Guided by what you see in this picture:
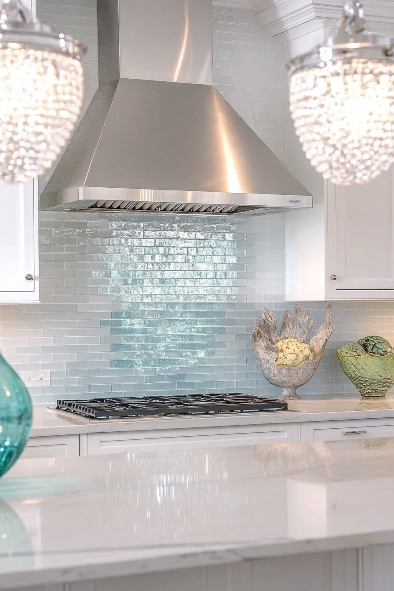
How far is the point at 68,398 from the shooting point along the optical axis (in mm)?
3752

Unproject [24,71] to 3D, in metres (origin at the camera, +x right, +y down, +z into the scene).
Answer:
(-0.33, -0.43, 1.45)

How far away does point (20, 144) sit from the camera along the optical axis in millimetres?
1527

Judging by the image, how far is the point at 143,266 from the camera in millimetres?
3889

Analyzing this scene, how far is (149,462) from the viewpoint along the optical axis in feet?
6.56

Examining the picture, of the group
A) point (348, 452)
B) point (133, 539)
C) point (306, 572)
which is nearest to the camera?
point (133, 539)

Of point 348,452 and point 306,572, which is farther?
point 348,452

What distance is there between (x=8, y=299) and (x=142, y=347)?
2.84 feet

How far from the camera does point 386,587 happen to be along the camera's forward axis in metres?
1.56

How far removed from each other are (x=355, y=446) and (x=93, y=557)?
1205 mm

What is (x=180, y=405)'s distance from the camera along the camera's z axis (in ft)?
11.3

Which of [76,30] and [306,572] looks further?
[76,30]

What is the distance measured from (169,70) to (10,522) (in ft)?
8.61

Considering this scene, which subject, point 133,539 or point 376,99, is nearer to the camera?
point 133,539

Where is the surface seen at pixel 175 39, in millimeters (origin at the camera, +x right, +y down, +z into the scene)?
(-101, -1211, 3580)

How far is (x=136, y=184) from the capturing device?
10.4ft

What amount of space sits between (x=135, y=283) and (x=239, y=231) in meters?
0.66

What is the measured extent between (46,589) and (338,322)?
3.13 metres

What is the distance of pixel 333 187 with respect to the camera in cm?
385

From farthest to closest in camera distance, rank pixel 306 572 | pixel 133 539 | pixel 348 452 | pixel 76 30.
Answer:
pixel 76 30 → pixel 348 452 → pixel 306 572 → pixel 133 539

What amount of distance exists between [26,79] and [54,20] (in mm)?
2509

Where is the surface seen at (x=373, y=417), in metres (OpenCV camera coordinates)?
(0.82, 0.56, 3.51)

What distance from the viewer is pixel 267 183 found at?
11.5ft
